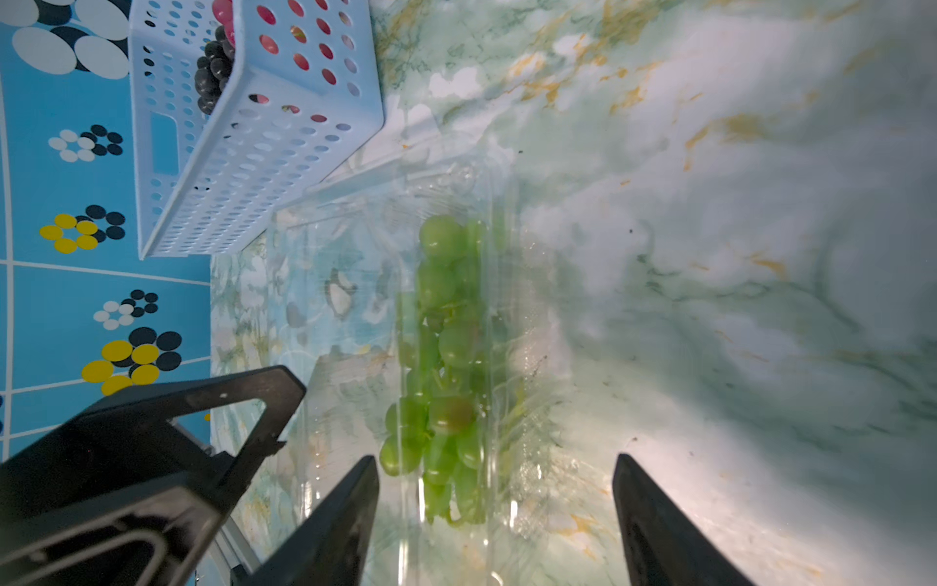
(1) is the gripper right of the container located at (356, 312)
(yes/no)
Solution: yes
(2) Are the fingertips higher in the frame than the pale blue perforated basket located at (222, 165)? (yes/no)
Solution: no
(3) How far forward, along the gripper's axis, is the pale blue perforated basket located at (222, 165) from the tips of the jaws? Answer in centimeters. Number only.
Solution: 16.6
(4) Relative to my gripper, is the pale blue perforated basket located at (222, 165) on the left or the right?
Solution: left
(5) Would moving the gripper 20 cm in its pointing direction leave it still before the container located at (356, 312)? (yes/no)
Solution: no
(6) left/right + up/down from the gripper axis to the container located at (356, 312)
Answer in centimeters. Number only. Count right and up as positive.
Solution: (-9.5, -3.3)
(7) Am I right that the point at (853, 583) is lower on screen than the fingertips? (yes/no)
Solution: yes
